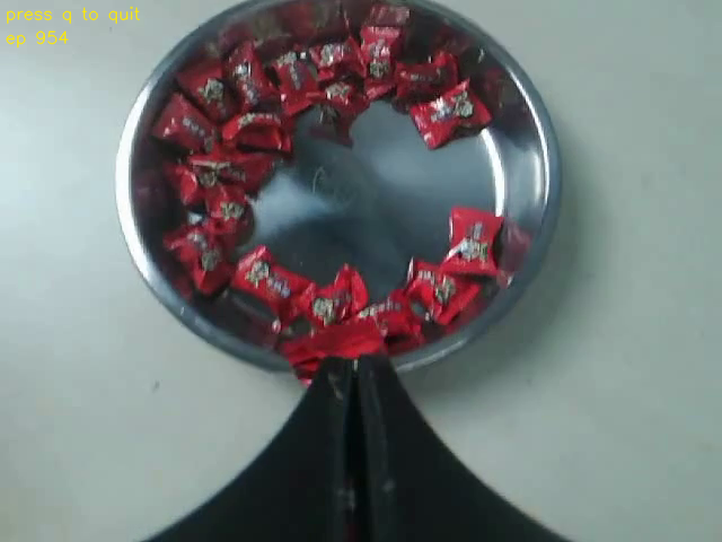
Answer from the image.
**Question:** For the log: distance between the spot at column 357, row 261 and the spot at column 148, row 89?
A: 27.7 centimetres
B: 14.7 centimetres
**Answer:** B

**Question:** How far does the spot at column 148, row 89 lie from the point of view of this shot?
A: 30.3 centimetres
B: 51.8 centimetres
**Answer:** A

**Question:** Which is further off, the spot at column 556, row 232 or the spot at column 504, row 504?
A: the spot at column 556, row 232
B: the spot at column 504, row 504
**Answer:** A

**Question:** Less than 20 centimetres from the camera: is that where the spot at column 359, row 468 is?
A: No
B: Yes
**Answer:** B

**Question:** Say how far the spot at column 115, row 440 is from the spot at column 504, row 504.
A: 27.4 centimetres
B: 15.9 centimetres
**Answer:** A

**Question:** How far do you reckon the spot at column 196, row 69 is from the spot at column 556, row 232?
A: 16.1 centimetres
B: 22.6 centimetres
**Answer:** B

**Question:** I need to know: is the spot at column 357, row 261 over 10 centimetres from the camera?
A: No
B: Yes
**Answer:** B

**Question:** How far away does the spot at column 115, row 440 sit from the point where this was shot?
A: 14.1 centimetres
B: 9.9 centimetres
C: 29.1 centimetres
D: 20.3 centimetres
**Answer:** C

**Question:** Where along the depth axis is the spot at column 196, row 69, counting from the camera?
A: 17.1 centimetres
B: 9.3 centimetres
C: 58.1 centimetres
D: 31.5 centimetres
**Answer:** D

